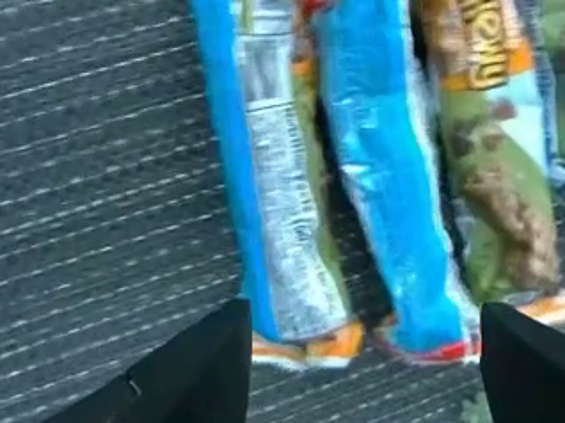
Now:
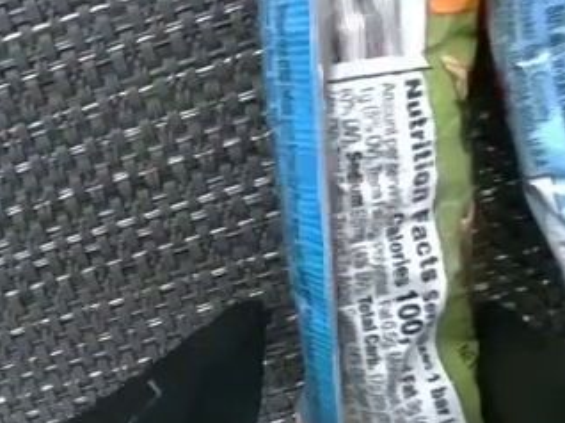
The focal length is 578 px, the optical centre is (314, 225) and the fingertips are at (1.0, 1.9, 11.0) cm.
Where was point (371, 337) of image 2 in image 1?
[281, 244]
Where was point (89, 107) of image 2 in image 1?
[94, 127]
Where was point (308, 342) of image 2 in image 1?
[248, 253]
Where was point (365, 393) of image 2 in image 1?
[281, 277]
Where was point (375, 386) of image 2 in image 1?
[287, 271]
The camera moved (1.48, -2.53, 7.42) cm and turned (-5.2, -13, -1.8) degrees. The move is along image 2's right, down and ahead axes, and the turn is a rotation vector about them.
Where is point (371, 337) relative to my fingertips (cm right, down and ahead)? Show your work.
In image 1: (281, 244)
Lens distortion: small
Corrected for the turn = (281, 244) rotated by (5.2, 13, 1.8) degrees = (413, 192)
Disparity in y = 192 - 337 = -145 px
Pixels from centre = 192 - 225 = -33 px
Depth = (focal length * move down - pixels from centre * move ahead) / disparity = (578 * (-2.53) - (-33) * 7.42) / (-145) = (-1462.34 - (-244.86)) / (-145) = -1217.48 / (-145) = 8.4 cm
Right of the camera = (x - centre x) * depth / focal length = (371 - 314) * 8.4 / 578 = 0.8 cm
Down from the camera = (y - centre y) * depth / focal length = (337 - 225) * 8.4 / 578 = 1.6 cm
Offset = (right, down, depth) - fingertips = (0.8, 1.6, 8.4) - (1.0, 1.9, 11.0) = (-0.2, -0.3, -2.6) cm
Between the fingers? maybe
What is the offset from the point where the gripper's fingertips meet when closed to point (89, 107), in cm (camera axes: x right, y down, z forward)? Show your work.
In image 1: (94, 127)
Lens distortion: small
Corrected for the turn = (94, 127) rotated by (5.2, 13, 1.8) degrees = (236, 74)
Disparity in x = 236 - 89 = 147 px
Pixels from centre = 236 - 314 = -78 px
Depth = (focal length * move right - pixels from centre * move ahead) / disparity = (578 * 1.48 - (-78) * 7.42) / 147 = (855.44 - (-578.76)) / 147 = 1434.2 / 147 = 9.8 cm
Right of the camera = (x - centre x) * depth / focal length = (89 - 314) * 9.8 / 578 = -3.8 cm
Down from the camera = (y - centre y) * depth / focal length = (107 - 225) * 9.8 / 578 = -2.0 cm
Offset = (right, down, depth) - fingertips = (-3.8, -2.0, 9.8) - (1.0, 1.9, 11.0) = (-4.8, -3.9, -1.2) cm
Between the fingers? no
